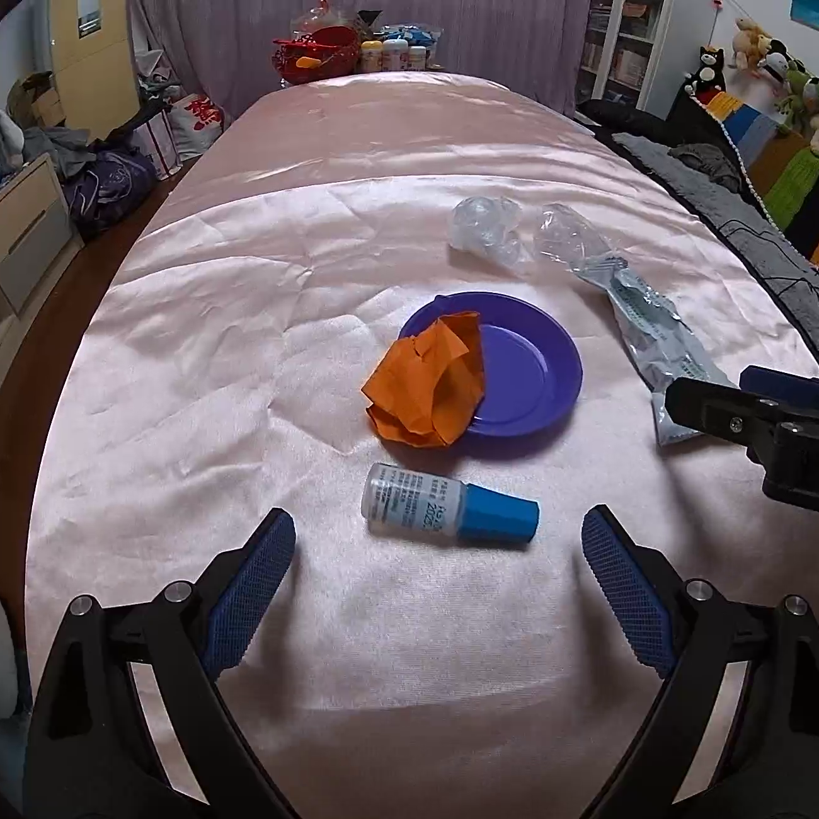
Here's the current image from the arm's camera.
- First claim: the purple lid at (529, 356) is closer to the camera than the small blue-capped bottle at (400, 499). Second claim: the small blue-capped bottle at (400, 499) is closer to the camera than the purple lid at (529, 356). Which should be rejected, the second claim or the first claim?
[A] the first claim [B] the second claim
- [A] the first claim
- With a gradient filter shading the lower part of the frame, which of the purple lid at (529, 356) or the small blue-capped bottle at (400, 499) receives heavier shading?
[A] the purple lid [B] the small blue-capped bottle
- [B] the small blue-capped bottle
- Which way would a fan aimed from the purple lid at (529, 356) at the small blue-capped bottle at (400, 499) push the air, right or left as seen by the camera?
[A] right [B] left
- [B] left
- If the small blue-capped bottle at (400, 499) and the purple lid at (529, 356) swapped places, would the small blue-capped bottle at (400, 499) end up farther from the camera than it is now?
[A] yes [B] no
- [A] yes
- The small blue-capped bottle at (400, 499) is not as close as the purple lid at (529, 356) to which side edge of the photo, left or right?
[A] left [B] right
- [B] right
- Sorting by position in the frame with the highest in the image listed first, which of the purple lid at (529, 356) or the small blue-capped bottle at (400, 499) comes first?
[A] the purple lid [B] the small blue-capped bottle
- [A] the purple lid
